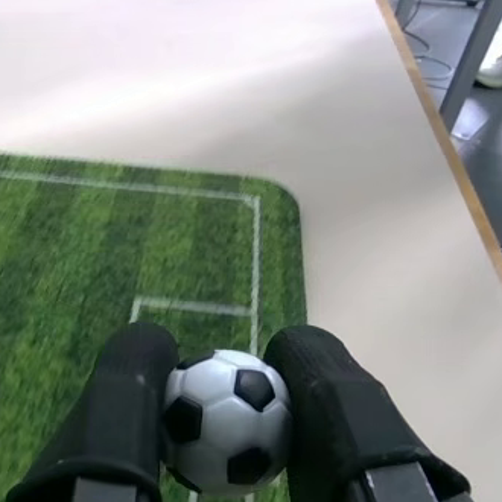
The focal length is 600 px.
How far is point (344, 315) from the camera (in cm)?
15.5
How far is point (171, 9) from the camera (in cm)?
31.3
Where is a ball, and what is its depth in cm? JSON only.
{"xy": [225, 417], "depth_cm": 8.3}
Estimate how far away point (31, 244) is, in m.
0.176
